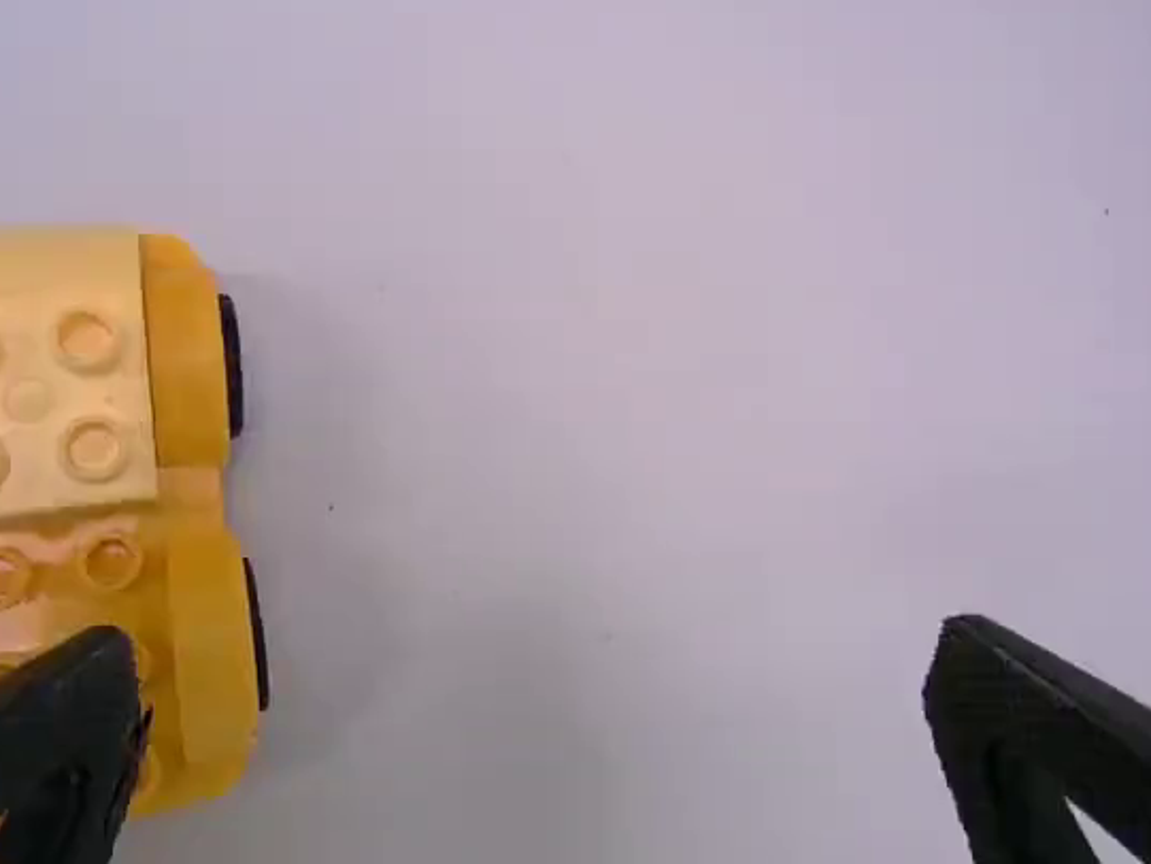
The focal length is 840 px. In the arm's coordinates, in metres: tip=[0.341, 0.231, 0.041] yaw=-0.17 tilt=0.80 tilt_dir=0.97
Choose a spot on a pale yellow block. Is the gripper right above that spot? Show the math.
Pale yellow block: pixel (15, 326)
Where the gripper would land: (383, 634)
Offset right in the image ≈ -0.064 m
Offset up in the image ≈ 0.046 m
Image right, in the arm's axes = (cos(yaw), sin(yaw)) = (cos(-0.17), sin(-0.17)) = (0.986, -0.169)
Image up, in the arm's axes = (-sin(yaw), cos(yaw)) = (0.169, 0.986)
Move = offset right × image right + offset up × image up = -0.064 × (0.986, -0.169) + 0.046 × (0.169, 0.986) = (-0.055, 0.056) m
New position = tip + move = (0.341, 0.231) + (-0.055, 0.056) = (0.286, 0.287) m
Length of the move = √((-0.055)² + 0.056²) = 0.078 m
Lined up (within 0.02 m)? 0.078 ≥ 0.02, so no
